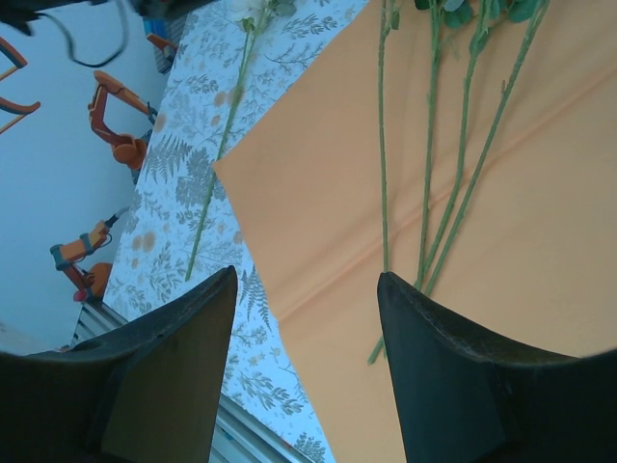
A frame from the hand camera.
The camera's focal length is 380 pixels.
Operator: For the orange paper seen at (530,270) to reach the stem seen at (496,122), which vertical direction in the image does it need to move?
Robot: up
Operator: Does steering the gripper right carry it away from the stem seen at (496,122)? (Y/N)
Robot: N
Operator: Is the end effector offset to the left relative to the orange paper seen at (530,270)? (Y/N)
Robot: Y
Operator: Does the gripper overshoot the orange paper seen at (530,270) with its fingertips when it advances 0.19 metres in its pointing direction? (Y/N)
Robot: Y
